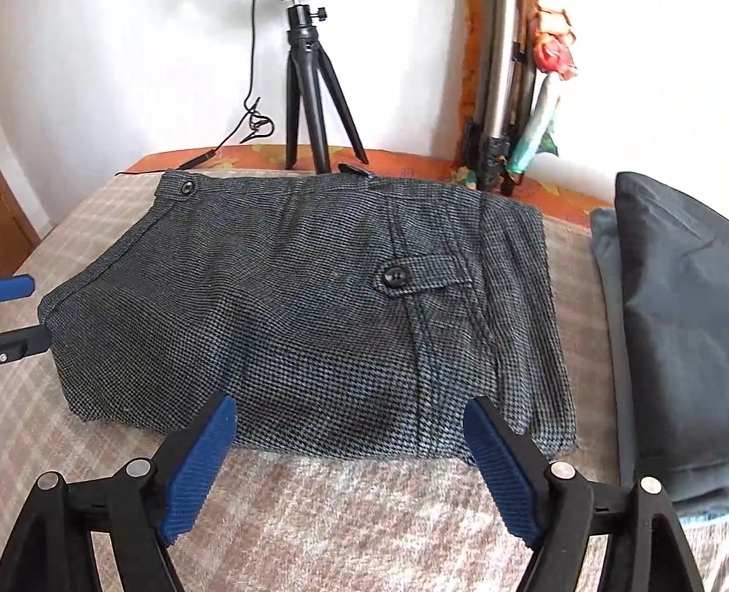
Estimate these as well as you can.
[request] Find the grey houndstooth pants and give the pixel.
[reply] [312, 312]
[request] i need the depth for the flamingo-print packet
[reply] This photo doesn't show any flamingo-print packet.
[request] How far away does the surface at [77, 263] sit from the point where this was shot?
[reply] 33.3 centimetres
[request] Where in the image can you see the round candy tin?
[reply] I can't see the round candy tin here.
